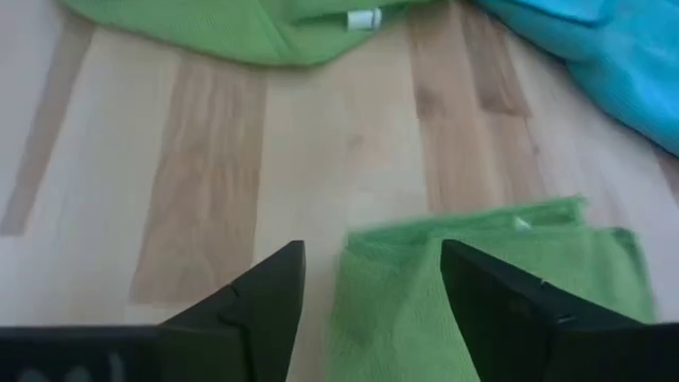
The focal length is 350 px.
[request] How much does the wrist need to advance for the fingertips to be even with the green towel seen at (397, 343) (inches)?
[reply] 0.7
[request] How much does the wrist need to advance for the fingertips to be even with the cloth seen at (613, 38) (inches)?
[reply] 6.1
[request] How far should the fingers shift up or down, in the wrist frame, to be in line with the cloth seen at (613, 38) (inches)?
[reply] 2.8 up
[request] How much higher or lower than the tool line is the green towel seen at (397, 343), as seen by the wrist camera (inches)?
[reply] 2.2 down
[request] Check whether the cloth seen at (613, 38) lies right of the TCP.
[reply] yes
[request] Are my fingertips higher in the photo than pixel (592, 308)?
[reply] yes
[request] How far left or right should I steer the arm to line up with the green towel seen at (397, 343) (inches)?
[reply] 0.5 to the right
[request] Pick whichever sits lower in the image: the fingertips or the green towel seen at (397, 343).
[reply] the green towel seen at (397, 343)
